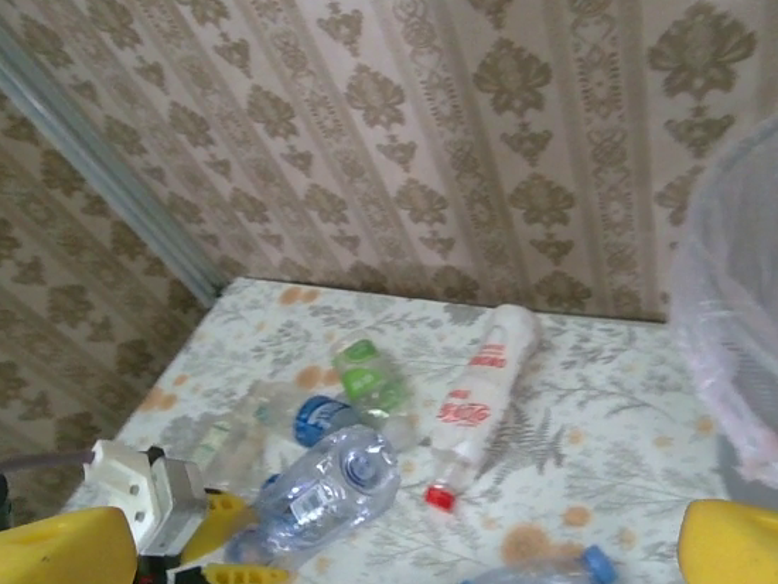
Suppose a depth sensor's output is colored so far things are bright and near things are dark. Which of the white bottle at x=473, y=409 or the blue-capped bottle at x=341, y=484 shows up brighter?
the white bottle
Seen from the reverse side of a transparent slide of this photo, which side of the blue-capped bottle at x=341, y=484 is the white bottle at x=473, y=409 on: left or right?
left
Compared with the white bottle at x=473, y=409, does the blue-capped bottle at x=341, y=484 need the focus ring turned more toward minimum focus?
yes
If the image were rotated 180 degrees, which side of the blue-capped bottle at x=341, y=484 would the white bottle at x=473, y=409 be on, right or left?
left
